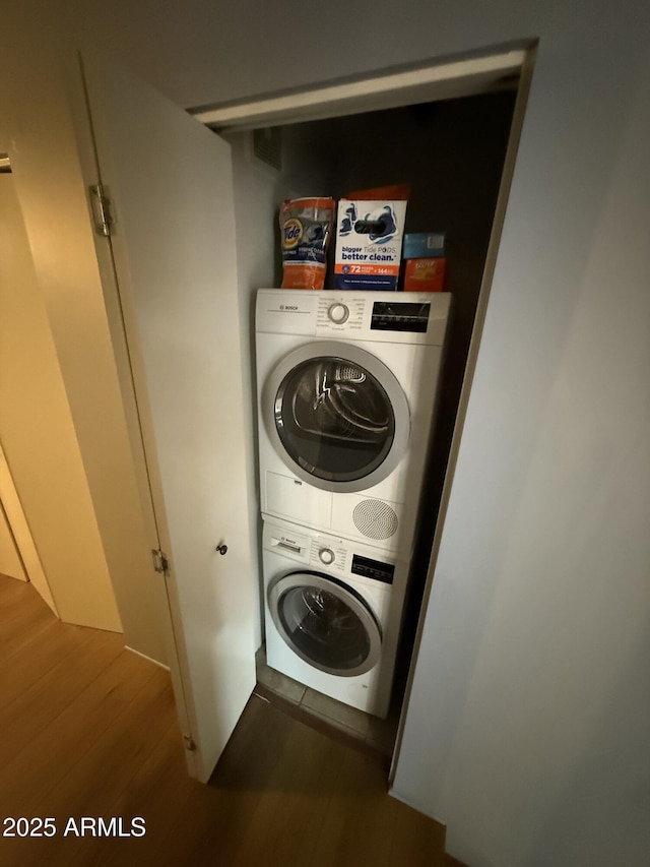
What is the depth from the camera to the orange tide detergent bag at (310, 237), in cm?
102.4
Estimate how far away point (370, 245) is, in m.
0.934
